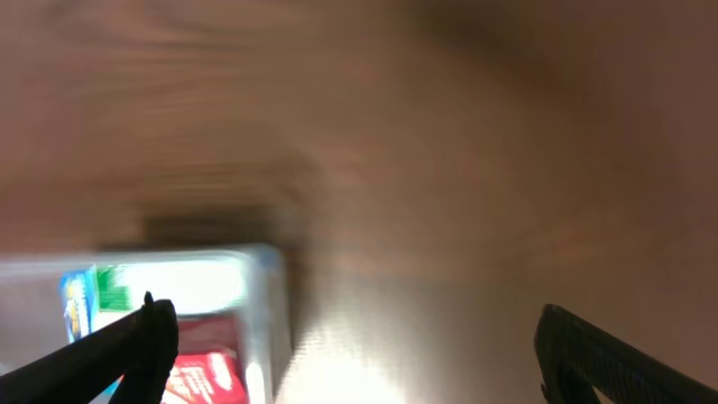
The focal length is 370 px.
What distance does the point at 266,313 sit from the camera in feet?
0.829

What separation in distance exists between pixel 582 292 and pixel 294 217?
0.238 meters

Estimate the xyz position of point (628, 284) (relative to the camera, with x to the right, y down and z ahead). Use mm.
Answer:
(212, 65, 280)

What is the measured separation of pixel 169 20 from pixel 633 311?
44.5 centimetres

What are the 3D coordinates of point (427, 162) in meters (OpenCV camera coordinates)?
(0.058, -0.031, 0.292)

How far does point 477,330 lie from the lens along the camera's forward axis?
0.293m

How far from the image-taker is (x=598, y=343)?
73 mm

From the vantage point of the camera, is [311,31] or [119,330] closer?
[119,330]

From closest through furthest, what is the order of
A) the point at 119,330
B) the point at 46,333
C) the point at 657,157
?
the point at 119,330 < the point at 657,157 < the point at 46,333

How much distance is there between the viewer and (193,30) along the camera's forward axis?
306mm

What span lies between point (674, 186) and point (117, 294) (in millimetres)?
434

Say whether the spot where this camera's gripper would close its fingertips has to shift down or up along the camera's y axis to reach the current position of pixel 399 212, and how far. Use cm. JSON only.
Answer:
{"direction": "up", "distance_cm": 2.5}

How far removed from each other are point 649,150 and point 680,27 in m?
0.093

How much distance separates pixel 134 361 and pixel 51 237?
0.339 m

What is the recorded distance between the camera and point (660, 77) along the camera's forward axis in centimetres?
27.2

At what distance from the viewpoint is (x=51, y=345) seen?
0.333m

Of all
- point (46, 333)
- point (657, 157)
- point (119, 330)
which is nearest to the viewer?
point (119, 330)

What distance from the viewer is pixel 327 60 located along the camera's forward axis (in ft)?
0.972

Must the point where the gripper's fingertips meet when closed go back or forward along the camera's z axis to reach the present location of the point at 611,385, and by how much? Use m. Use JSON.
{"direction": "back", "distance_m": 0.026}

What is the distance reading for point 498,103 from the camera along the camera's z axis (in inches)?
11.19

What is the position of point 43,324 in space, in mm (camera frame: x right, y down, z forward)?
(-289, 115, 333)

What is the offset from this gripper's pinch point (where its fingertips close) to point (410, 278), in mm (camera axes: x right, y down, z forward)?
(44, 29, 202)

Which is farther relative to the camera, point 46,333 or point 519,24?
point 46,333

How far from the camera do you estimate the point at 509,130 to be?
0.932ft

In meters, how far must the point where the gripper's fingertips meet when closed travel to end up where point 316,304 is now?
0.220
